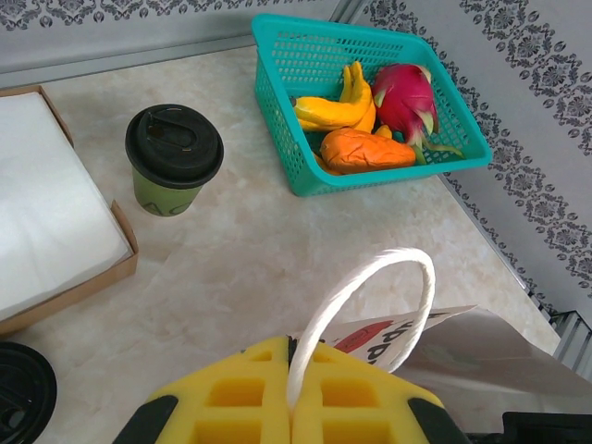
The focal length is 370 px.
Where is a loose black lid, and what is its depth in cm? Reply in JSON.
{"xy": [18, 393], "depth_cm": 29.1}
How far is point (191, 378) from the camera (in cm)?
7.1
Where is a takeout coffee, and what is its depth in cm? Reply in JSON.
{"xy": [174, 157], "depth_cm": 32.0}
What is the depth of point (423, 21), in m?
0.65
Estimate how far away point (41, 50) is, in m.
0.44
